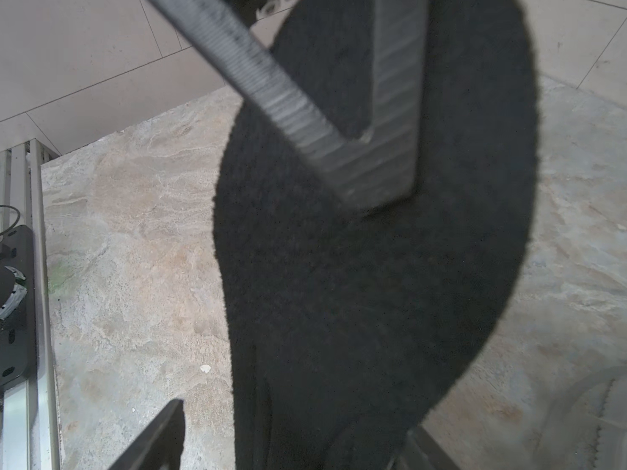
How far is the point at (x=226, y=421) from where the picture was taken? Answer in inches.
8.6 inches

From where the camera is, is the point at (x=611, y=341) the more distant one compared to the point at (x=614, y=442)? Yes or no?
yes

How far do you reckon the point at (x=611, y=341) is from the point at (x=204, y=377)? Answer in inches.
13.2 inches

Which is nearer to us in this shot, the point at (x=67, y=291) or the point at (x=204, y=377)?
the point at (x=204, y=377)

